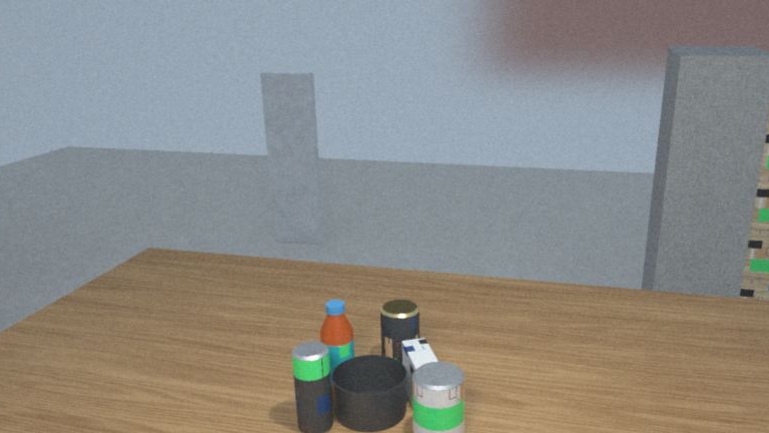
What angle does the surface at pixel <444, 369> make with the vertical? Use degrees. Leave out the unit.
90

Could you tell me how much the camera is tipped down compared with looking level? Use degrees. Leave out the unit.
18

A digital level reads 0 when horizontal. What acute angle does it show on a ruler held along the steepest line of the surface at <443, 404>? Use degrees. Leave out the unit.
90

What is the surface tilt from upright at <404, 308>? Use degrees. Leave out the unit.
90

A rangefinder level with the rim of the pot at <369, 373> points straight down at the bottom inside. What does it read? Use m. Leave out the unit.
0.064

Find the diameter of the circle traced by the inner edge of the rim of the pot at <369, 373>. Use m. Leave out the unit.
0.113

